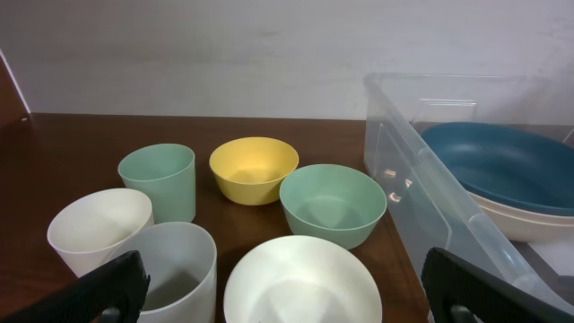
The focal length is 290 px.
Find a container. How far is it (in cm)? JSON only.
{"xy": [415, 101], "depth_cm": 44.7}
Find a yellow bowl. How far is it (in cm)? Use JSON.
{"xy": [254, 161], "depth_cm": 44.6}
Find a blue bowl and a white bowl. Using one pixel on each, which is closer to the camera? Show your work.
Blue bowl: at (508, 164), depth ≈ 41.8 cm
White bowl: at (300, 282), depth ≈ 27.4 cm
Comparison: 27.4 < 41.8
Answer: white bowl
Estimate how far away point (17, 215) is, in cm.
35.9
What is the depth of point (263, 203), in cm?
36.9
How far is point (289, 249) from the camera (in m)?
0.27
